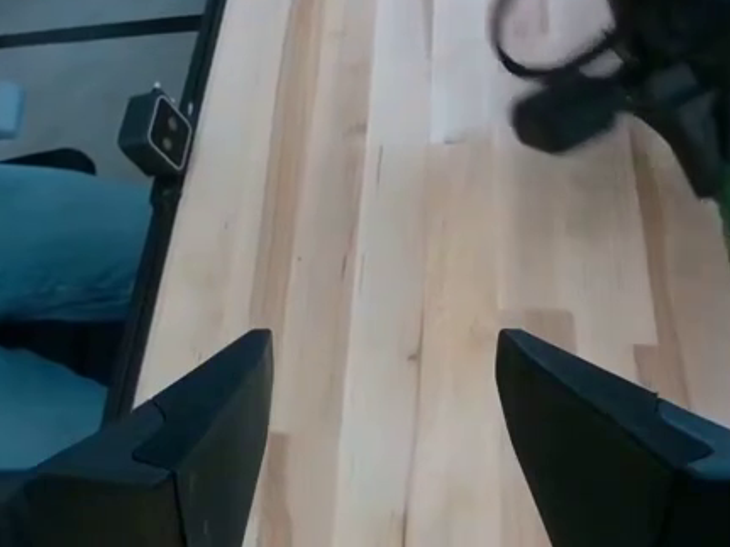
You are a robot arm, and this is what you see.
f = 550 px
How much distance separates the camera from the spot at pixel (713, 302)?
12.4 inches
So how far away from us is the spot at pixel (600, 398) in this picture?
3.1 inches
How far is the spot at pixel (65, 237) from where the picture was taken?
24.9 inches
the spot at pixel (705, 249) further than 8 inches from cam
Yes
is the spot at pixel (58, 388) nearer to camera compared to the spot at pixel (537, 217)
No
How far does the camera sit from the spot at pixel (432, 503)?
11.9 inches
